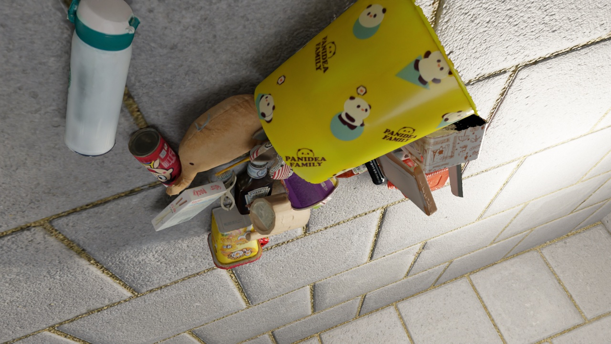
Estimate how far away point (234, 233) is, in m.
0.943
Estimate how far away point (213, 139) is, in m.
0.668
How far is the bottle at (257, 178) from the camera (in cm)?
90.1
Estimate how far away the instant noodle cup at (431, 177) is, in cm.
112.4
